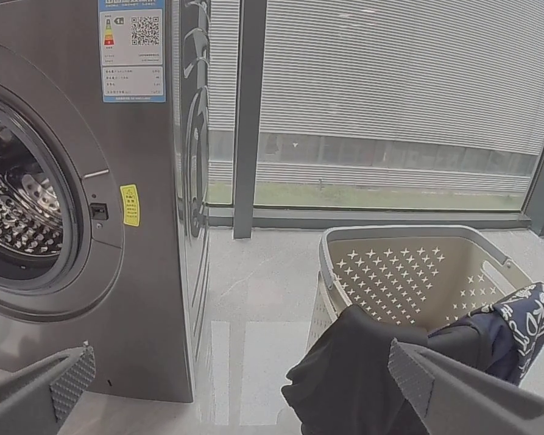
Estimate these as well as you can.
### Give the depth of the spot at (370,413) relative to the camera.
approximately 40.9 centimetres

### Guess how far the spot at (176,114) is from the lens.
approximately 30.8 centimetres

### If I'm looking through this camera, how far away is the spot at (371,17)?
approximately 92.7 centimetres

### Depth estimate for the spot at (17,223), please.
approximately 52.8 centimetres

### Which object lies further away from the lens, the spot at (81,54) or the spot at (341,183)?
the spot at (341,183)

